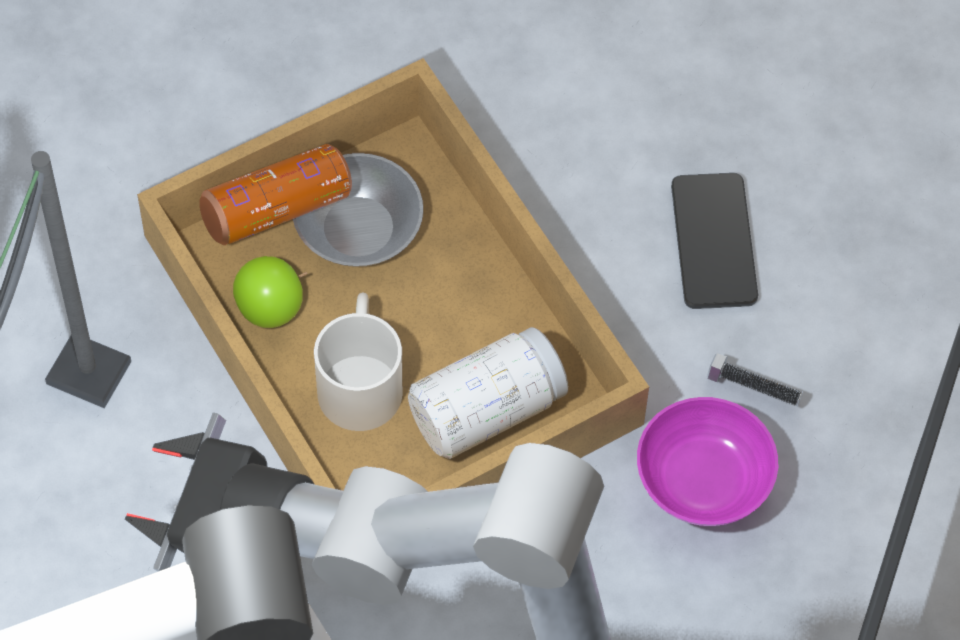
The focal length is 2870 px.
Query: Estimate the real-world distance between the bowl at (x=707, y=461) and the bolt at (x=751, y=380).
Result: 9 centimetres
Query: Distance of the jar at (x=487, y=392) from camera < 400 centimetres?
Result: yes
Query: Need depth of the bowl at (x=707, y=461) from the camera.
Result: 257 centimetres
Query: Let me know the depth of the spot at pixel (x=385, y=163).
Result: 267 centimetres
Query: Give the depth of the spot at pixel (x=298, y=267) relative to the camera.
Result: 266 centimetres
